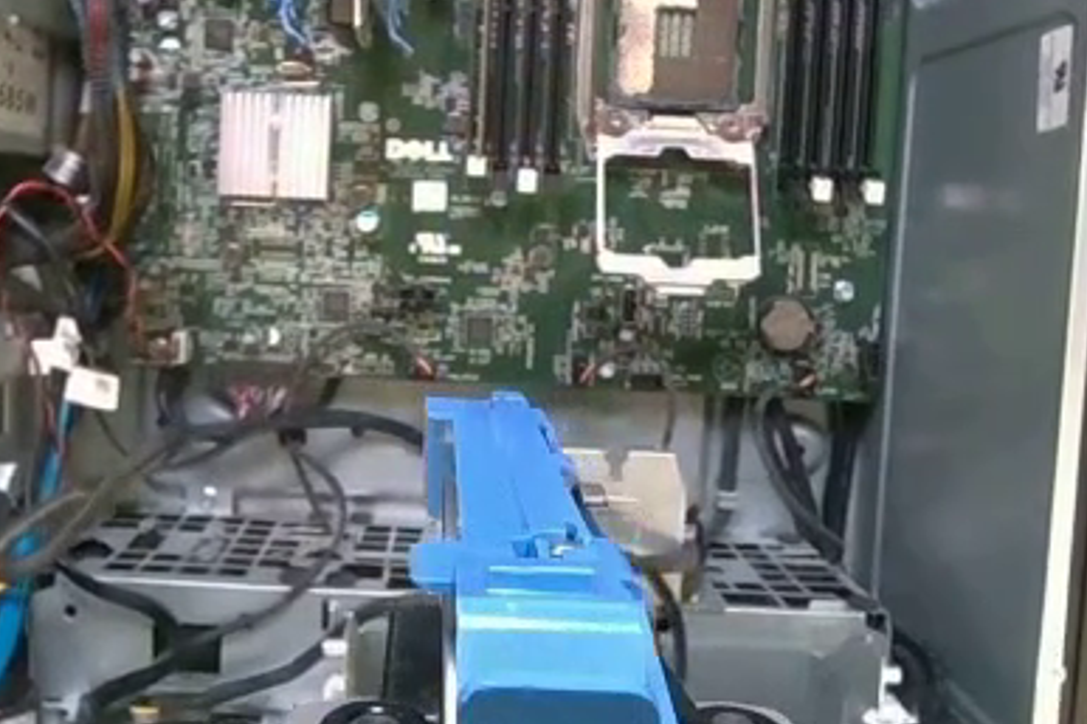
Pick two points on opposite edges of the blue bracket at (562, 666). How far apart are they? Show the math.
Actual size ~ 1.9 cm
Edges: (458, 684), (658, 651)
Apparent size = sqrt((658 - 458)**2 + (684 - 651)**2) = 203 px
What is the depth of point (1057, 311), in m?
0.312
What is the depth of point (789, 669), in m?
0.370
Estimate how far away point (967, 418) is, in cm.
37.1
